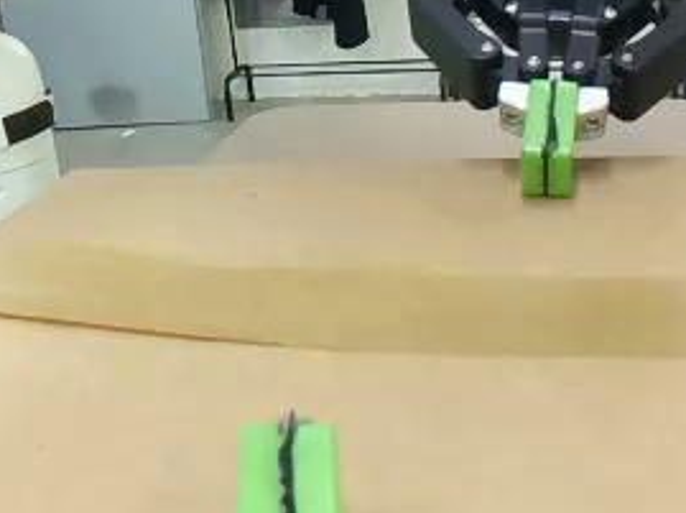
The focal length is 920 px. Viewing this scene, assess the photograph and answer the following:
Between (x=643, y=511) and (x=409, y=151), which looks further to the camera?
(x=409, y=151)

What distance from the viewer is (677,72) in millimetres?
326

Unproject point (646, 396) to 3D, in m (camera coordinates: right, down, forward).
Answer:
(0.068, 0.031, 0.194)

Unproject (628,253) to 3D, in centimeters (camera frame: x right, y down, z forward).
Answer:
(8.6, 0.0, 26.6)

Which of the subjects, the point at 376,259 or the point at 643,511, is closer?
the point at 643,511

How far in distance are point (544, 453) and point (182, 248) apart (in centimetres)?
15.6

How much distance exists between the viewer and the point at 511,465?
0.550 feet

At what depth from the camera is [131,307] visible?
251mm

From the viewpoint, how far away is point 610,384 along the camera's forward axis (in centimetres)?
20.1

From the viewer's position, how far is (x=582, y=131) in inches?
12.44

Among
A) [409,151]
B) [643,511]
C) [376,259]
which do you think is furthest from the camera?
[409,151]

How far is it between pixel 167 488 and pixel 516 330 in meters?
0.10

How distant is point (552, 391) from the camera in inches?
7.86

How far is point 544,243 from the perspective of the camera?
277 millimetres

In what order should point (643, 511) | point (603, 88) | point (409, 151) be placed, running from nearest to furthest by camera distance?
1. point (643, 511)
2. point (603, 88)
3. point (409, 151)

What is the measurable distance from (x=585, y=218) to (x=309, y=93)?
3.97 meters

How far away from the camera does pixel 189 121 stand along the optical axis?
4044mm

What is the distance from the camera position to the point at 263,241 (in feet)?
0.96

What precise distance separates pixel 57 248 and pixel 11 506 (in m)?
0.14

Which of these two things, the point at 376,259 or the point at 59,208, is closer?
the point at 376,259

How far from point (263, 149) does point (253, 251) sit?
45.7cm

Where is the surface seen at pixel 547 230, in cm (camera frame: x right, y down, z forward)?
(6.5, -0.8, 28.5)

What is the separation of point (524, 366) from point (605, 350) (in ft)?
0.07
